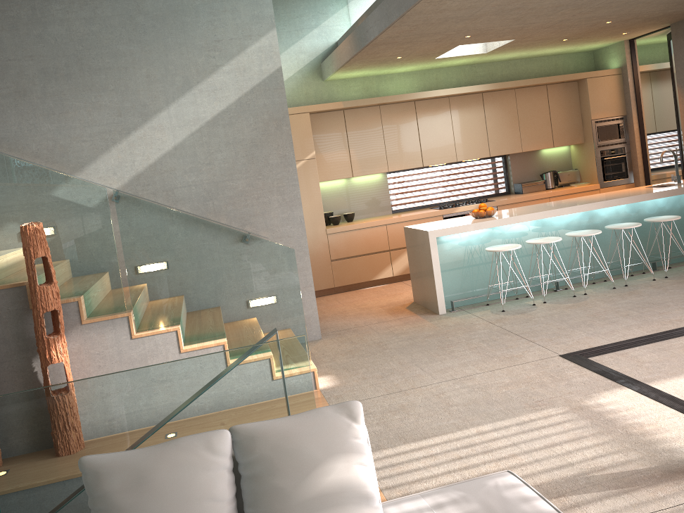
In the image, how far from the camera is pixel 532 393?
14.1ft

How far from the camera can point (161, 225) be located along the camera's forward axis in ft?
15.3

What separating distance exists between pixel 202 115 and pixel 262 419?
12.7 ft

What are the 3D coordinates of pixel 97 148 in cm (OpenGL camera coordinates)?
(-228, 101, -571)

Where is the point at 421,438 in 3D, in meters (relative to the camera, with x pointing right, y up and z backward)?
(0.48, -1.10, -3.87)

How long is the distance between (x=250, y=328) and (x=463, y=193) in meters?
5.59

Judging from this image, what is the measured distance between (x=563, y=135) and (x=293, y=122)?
4.14 meters

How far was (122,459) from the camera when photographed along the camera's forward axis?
2.06 m

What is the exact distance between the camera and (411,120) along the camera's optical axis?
872 centimetres

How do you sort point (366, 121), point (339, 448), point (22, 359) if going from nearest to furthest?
point (339, 448) < point (22, 359) < point (366, 121)

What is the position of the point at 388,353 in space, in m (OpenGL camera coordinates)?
(0.41, -0.86, -5.61)

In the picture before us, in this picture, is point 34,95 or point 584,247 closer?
point 34,95

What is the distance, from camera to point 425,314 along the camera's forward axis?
22.2ft

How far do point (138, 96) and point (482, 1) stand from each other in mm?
3260

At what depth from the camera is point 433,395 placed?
452 centimetres

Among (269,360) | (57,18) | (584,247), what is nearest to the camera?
(269,360)

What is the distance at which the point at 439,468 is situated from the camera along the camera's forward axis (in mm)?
3490

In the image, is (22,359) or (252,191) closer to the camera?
(22,359)

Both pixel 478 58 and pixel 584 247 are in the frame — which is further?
pixel 478 58

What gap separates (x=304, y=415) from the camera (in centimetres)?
222

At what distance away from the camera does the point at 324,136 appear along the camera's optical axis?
8463mm

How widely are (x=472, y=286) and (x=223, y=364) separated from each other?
4.61 meters

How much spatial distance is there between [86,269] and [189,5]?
2790 mm
